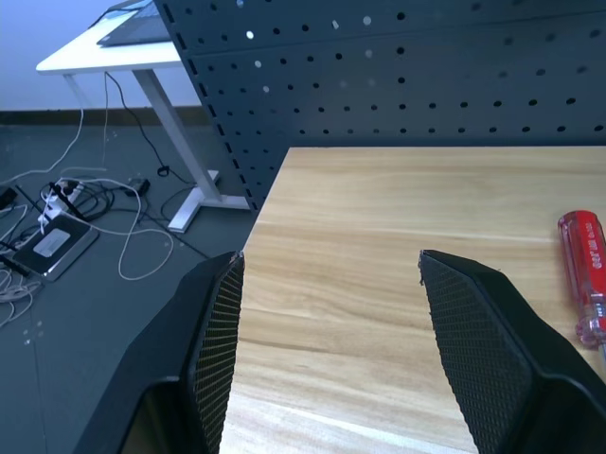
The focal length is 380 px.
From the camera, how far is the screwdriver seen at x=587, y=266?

21.7 centimetres, roughly.

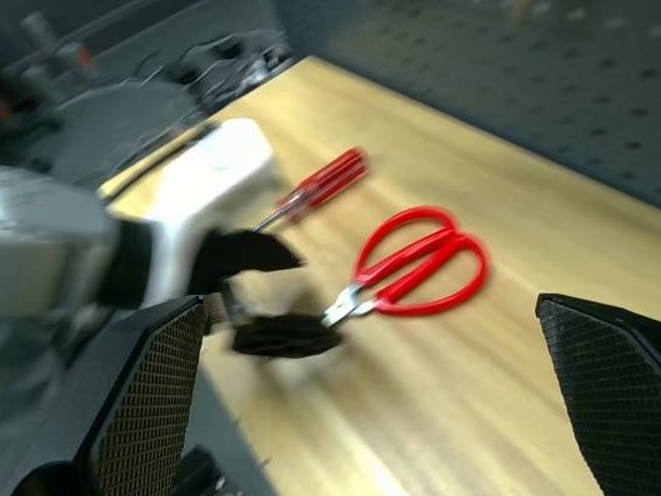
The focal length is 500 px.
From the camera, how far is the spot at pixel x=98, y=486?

5.8 centimetres, roughly.

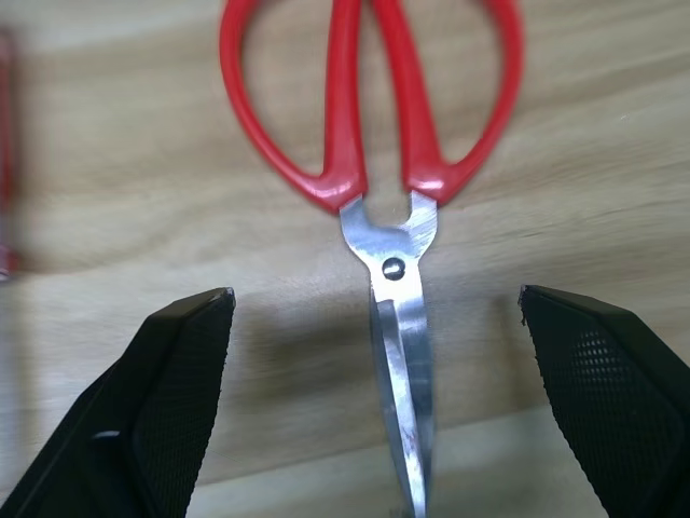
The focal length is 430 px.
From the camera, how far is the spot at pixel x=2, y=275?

11.9 centimetres, roughly.

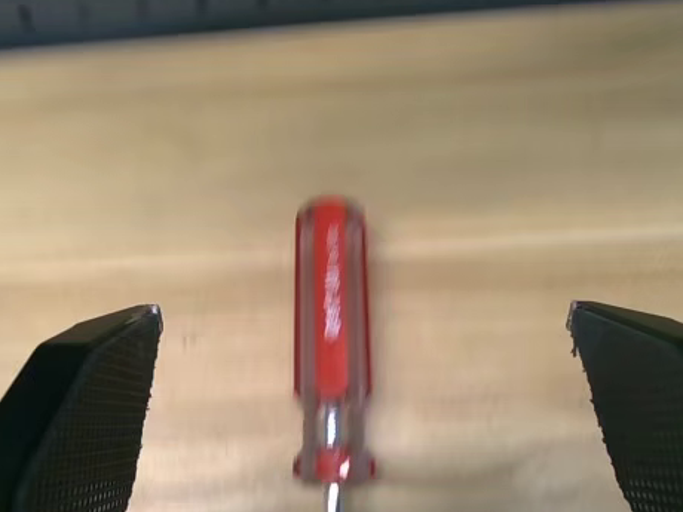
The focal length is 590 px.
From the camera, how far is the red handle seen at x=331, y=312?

17.0 centimetres, roughly.

